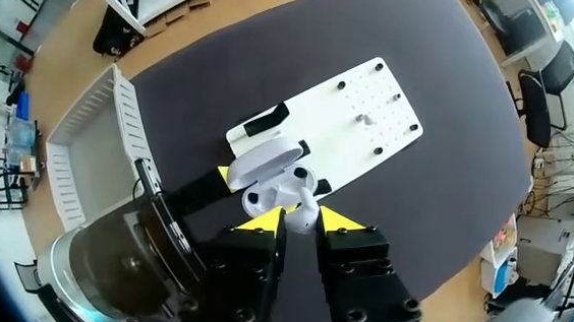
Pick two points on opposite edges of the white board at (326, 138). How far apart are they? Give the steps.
Physical size ≈ 15.6 cm
Opposite edges: (303, 93), (349, 181)
Size in pixels = √((349 − 303)² + (181 − 93)²) = 99 px
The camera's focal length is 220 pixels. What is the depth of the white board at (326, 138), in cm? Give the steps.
Depth = focal length × physical size ÷ size in pixels = 220 × 15.6 ÷ 99 = 34.7 cm
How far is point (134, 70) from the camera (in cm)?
107.7
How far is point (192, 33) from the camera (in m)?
1.14
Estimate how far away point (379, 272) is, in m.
0.07
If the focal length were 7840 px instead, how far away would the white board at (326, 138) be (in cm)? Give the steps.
Depth = focal length × physical size ÷ size in pixels = 7840 × 15.6 ÷ 99 = 1235.4 cm
